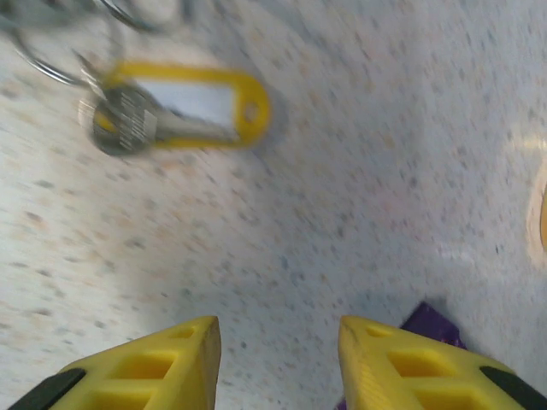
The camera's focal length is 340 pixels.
In this picture, how far from the camera is the spot at pixel (512, 356)? A rough figure will do.
Answer: The spot at pixel (512, 356) appears at a camera distance of 28 cm.
I need to know: is the spot at pixel (534, 70) over 34 cm from the camera? Yes or no?
Answer: no
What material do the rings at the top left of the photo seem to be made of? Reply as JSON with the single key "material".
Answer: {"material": "metal"}
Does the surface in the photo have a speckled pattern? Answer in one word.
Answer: Yes
dist the spot at pixel (292, 30) to the blurred yellow-tagged key seen at (175, 107)? A rough figure will do.
Answer: The estimated distance from the blurred yellow-tagged key seen at (175, 107) to the spot at pixel (292, 30) is 4 cm.
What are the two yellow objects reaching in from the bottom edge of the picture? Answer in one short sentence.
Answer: They are the fingers of a gripper.
